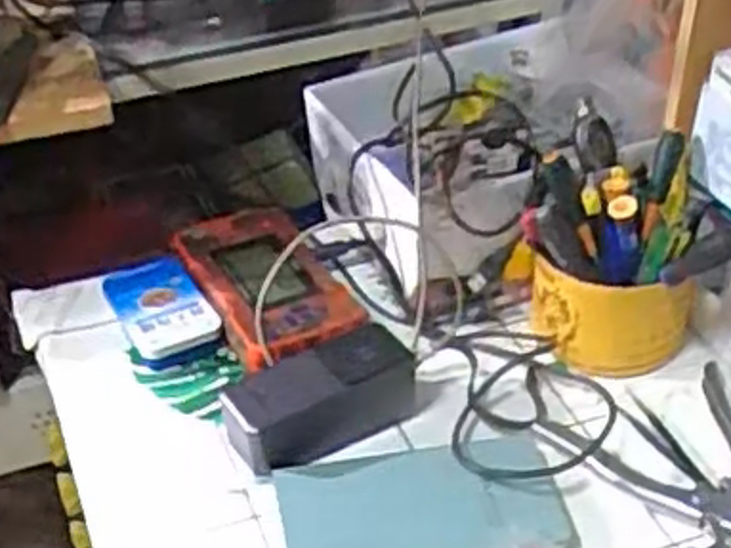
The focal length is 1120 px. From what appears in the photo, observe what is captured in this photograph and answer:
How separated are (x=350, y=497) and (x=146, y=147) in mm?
690

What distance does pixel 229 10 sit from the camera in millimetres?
978

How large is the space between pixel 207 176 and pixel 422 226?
526mm

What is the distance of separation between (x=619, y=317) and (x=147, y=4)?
47.1 centimetres

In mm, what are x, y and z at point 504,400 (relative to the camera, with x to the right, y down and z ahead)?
(100, 92, 807)

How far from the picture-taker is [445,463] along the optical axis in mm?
716

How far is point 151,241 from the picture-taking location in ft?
3.44

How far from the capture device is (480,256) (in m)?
0.83

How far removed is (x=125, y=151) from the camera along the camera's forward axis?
1.29 metres

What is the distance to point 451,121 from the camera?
88.4cm

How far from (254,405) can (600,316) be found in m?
0.25

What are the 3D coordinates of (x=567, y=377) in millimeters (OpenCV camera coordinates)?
(143, 74, 794)

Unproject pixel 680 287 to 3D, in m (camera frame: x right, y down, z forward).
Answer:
(0.216, 0.010, 0.779)

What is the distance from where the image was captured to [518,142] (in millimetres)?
846

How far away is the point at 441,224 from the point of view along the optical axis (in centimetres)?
81.5

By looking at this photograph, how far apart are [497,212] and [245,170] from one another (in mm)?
497

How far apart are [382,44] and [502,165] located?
0.19m

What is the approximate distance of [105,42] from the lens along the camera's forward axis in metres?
0.90
